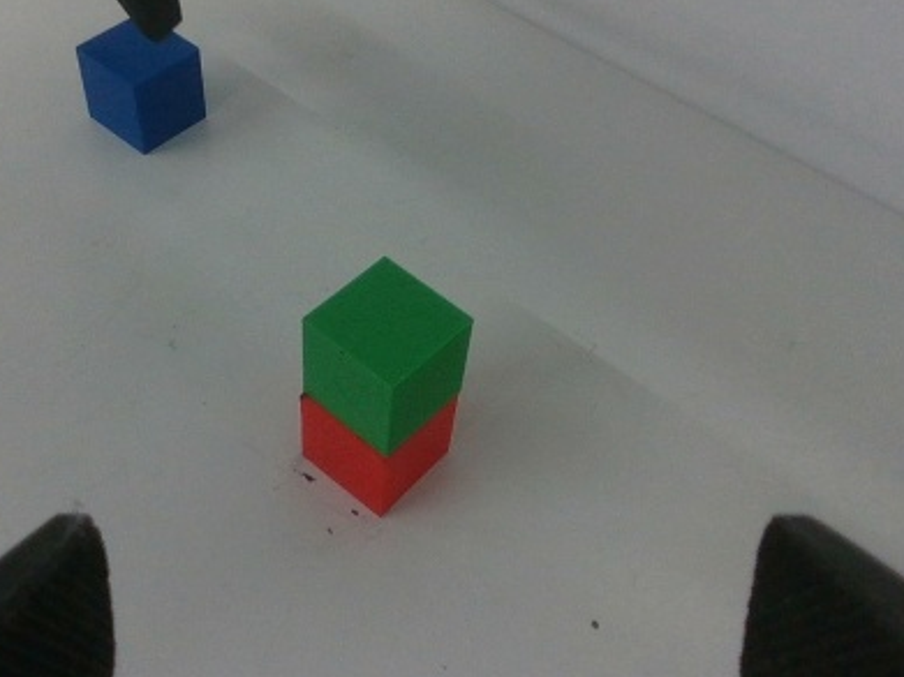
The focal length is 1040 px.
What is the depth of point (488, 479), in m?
0.51
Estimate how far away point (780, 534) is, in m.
0.11
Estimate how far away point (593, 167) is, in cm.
66.0
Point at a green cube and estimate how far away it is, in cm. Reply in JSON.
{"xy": [384, 338], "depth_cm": 41.0}
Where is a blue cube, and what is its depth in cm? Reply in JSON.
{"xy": [137, 72], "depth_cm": 59.9}
